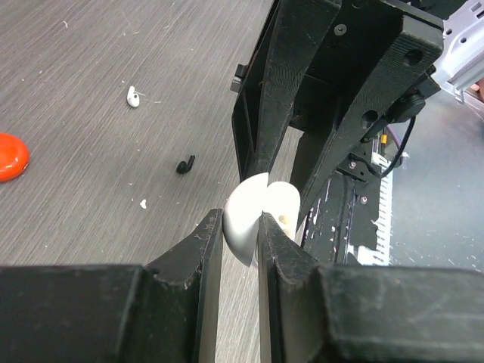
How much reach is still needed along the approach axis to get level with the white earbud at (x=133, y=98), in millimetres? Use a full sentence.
Measured along the approach axis, the fingertips are short of the white earbud at (x=133, y=98) by 227 mm.
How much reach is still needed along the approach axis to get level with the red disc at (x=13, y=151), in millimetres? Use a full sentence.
Measured along the approach axis, the fingertips are short of the red disc at (x=13, y=151) by 120 mm.
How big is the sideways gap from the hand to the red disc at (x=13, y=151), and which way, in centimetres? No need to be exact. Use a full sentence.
The side offset from the fingertips to the red disc at (x=13, y=151) works out to 22 cm left.
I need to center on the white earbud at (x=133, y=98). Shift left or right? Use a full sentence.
Relative to the gripper, the white earbud at (x=133, y=98) is on the left.
